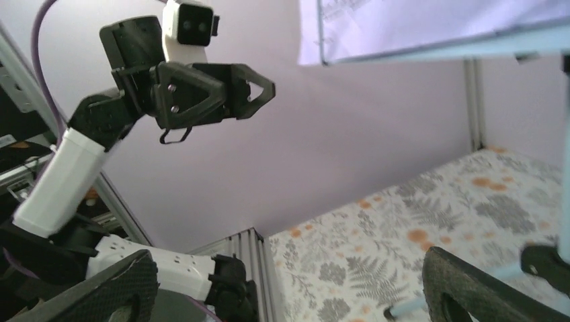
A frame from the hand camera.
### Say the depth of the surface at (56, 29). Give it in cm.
60.8

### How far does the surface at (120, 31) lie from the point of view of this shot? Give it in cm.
34.2

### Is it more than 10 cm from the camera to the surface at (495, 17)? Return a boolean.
true

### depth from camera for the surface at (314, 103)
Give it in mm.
748

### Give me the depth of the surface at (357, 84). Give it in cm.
74.8

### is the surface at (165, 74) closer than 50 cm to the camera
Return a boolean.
true

